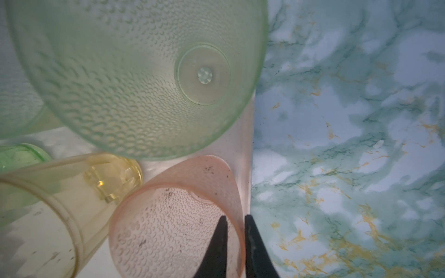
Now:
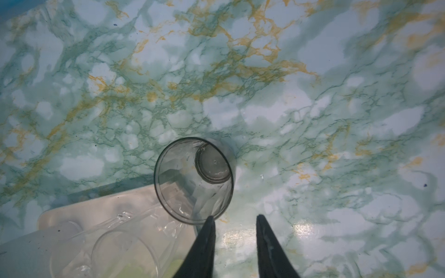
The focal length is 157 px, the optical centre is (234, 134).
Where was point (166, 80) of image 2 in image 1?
out of view
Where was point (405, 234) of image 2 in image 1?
out of view
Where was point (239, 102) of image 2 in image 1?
out of view
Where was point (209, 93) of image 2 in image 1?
out of view
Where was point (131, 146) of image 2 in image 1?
out of view
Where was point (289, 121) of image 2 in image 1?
out of view
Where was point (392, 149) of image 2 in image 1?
out of view
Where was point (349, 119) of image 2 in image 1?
out of view
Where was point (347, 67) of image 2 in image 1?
out of view
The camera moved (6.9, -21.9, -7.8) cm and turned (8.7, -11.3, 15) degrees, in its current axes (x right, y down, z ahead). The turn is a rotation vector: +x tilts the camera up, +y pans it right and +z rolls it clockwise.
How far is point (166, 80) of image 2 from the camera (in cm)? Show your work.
Match in image 1: out of view, so can't triangulate
Depth ≈ 21.6 cm
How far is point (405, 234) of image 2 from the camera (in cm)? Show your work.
Match in image 1: out of view, so can't triangulate
Depth ≈ 18.3 cm
